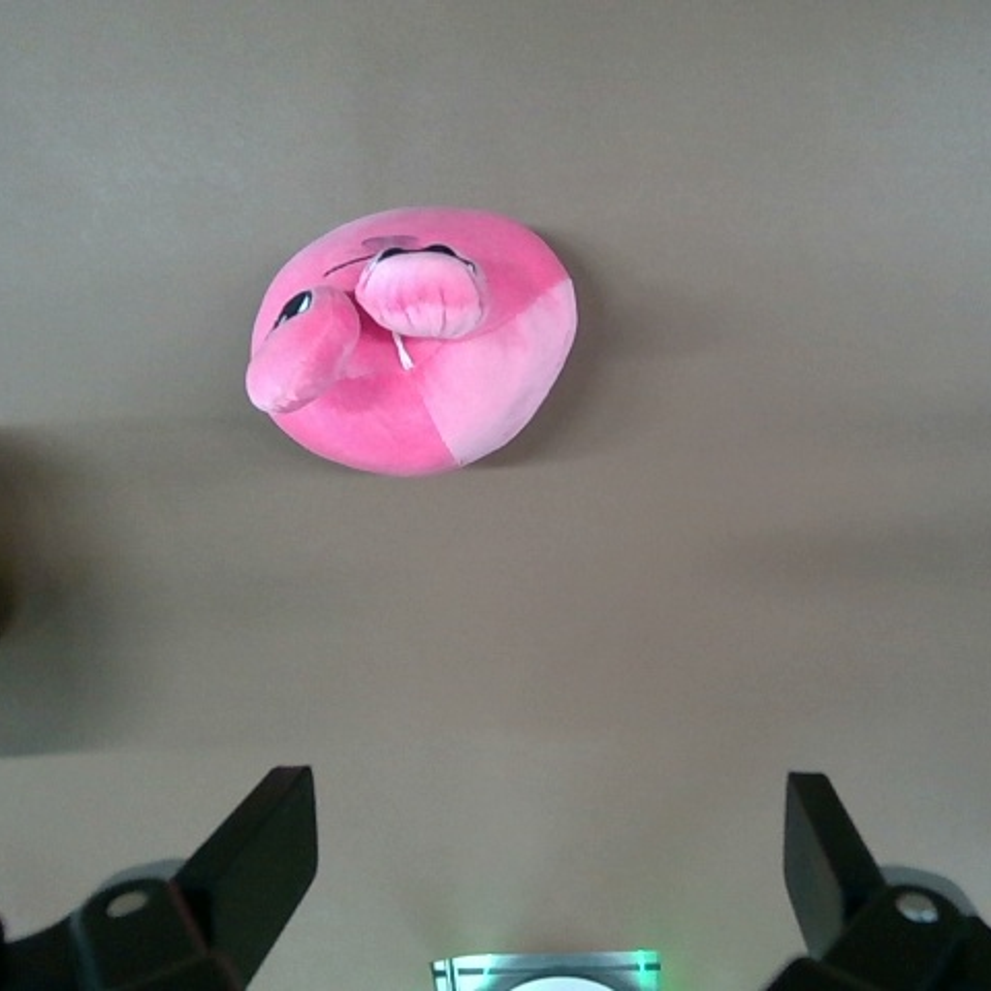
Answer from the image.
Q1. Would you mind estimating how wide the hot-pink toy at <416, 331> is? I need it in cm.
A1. 16.5 cm

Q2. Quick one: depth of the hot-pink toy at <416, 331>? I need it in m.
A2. 0.343 m

